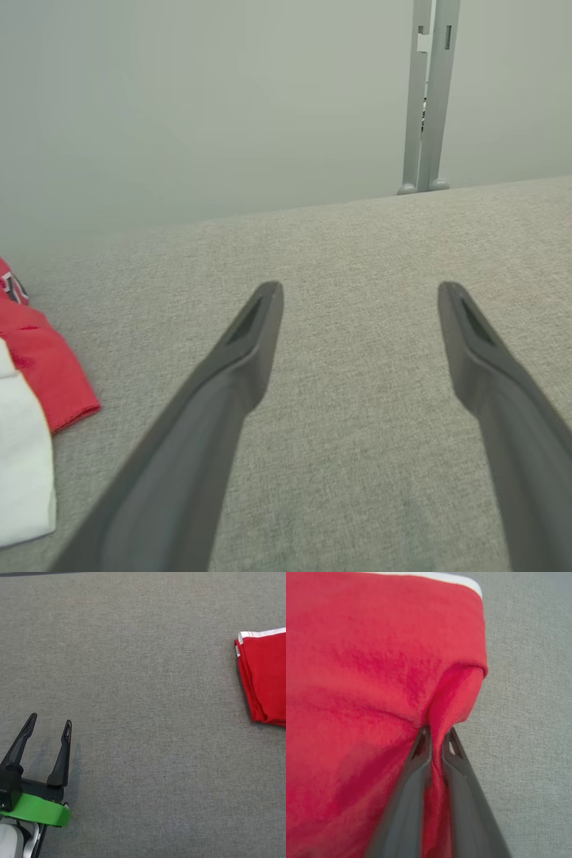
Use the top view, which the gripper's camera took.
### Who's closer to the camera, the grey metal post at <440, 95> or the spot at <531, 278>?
The spot at <531, 278>

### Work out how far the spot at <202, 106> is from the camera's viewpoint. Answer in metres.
0.605 m

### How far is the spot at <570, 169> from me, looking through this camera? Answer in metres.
0.742 m

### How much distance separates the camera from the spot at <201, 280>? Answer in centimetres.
28.9 cm

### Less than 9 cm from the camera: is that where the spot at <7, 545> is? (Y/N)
N

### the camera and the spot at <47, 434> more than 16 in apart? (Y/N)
N

